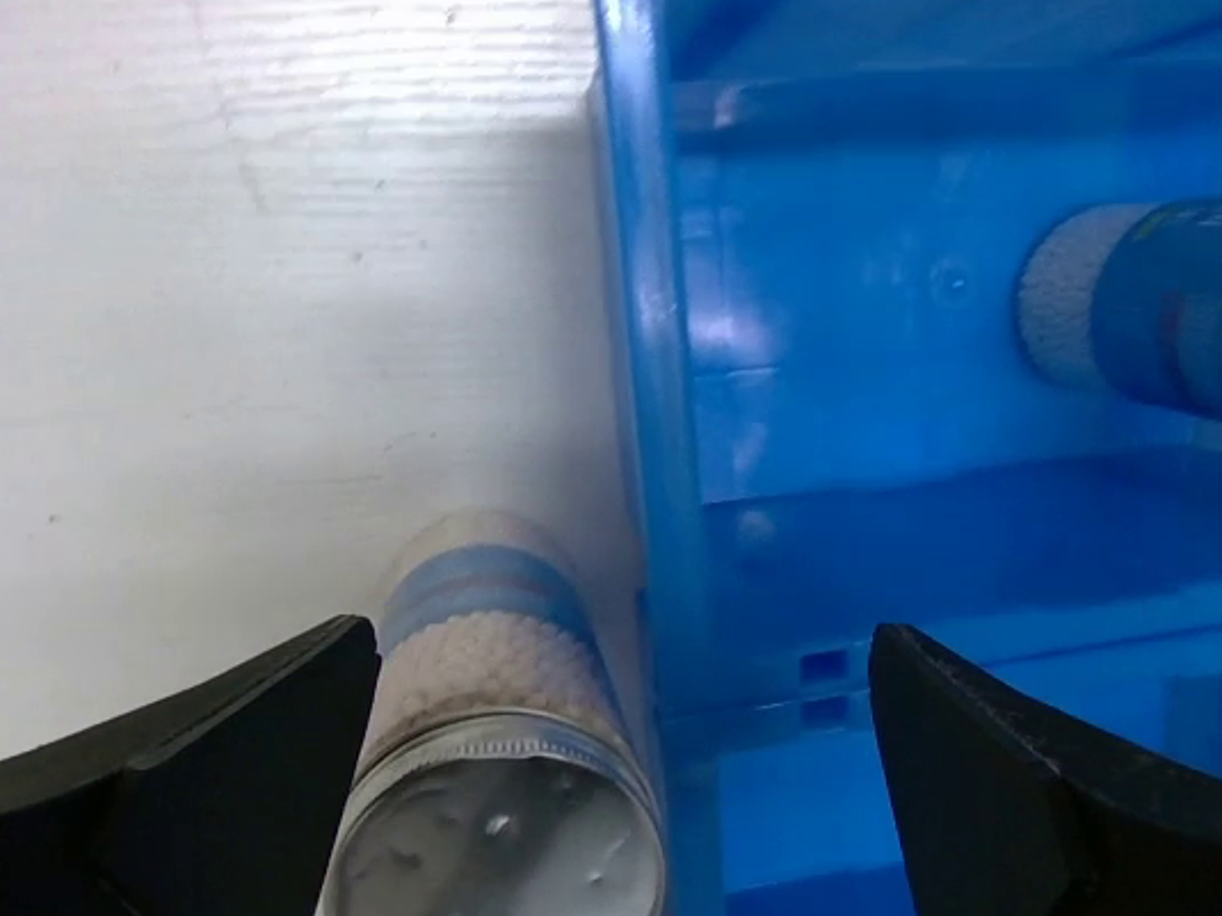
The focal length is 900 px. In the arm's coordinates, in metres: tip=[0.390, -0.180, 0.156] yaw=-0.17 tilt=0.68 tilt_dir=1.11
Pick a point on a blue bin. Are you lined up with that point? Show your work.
Blue bin: at (837, 165)
Going straight down, the gripper lands at: (533, 492)
Gap right in the picture: about 0.094 m
Gap up in the picture: about 0.099 m
Picture right, in the arm's axes = (cos(yaw), sin(yaw)) = (cos(-0.17), sin(-0.17)) = (0.986, -0.169)
Picture up, in the arm's axes = (-sin(yaw), cos(yaw)) = (0.169, 0.986)
Move = gap right * picture right + gap up * picture up = 0.094 * (0.986, -0.169) + 0.099 * (0.169, 0.986) = (0.109, 0.082) m
Target = tip + move = (0.390, -0.180) + (0.109, 0.082) = (0.499, -0.098) m
Length of the move = sqrt(0.109^2 + 0.082^2) = 0.136 m
Lined up (within 0.02 m)? 0.136 >= 0.02, so no
